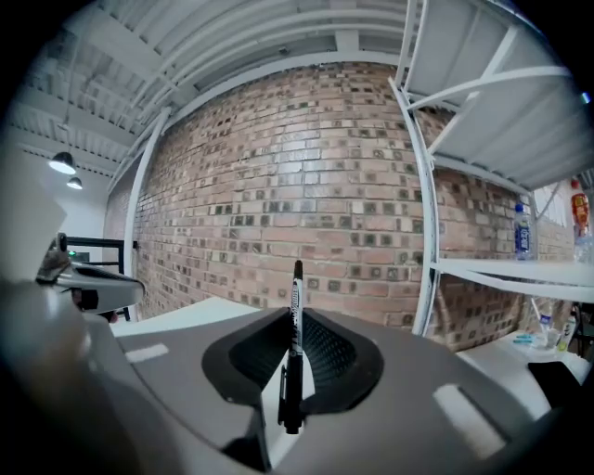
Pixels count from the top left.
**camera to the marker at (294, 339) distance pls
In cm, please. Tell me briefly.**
About 10 cm from the camera.

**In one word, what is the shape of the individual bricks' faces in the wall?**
Rectangular

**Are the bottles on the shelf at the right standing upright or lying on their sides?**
Standing upright

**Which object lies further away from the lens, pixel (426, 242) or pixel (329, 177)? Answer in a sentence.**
Pixel (329, 177) sits farther back.

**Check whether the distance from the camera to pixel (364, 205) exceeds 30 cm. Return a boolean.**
True

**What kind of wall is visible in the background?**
The background shows a brick wall.

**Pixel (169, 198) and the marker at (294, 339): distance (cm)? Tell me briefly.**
Close to 128 cm.

